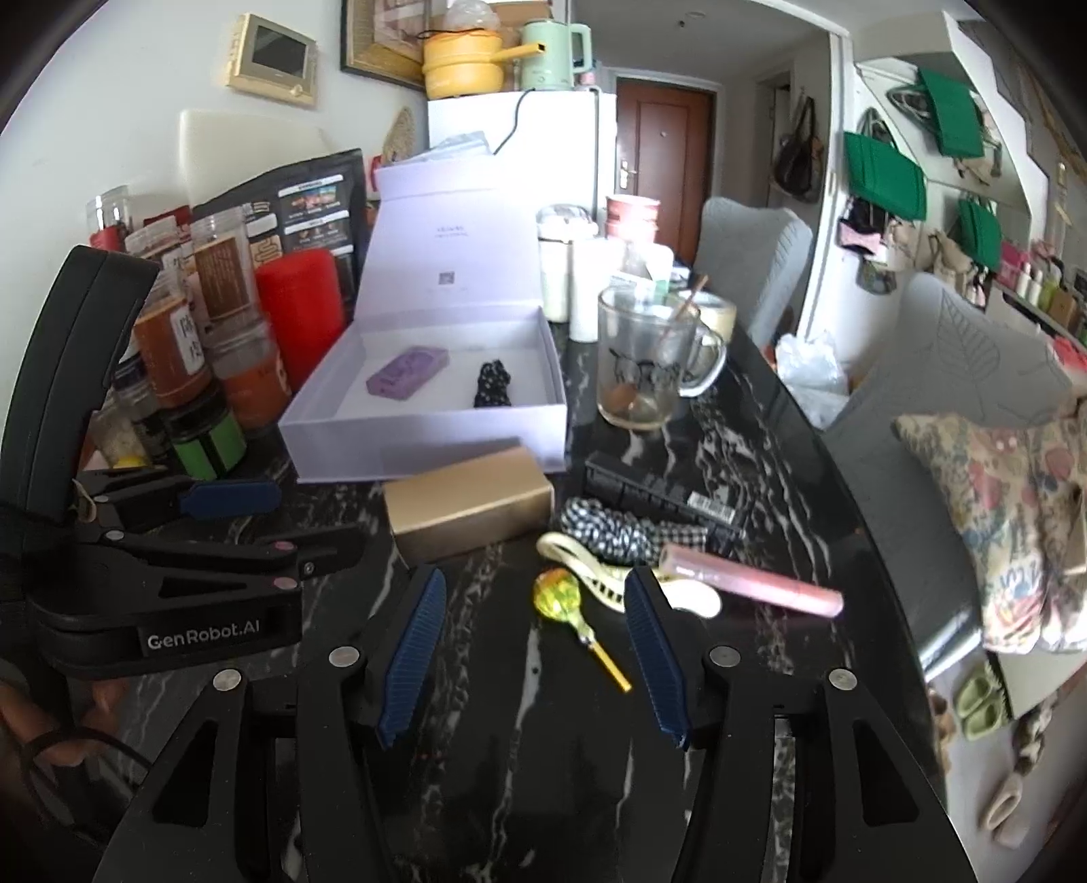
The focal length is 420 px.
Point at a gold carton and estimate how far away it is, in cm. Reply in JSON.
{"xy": [469, 505], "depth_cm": 24.1}
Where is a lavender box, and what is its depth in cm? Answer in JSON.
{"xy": [434, 434], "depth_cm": 29.2}
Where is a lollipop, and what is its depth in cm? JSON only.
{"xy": [567, 601], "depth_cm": 21.2}
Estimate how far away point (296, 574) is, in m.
0.114
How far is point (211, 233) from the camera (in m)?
0.249
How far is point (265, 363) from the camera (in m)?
0.335
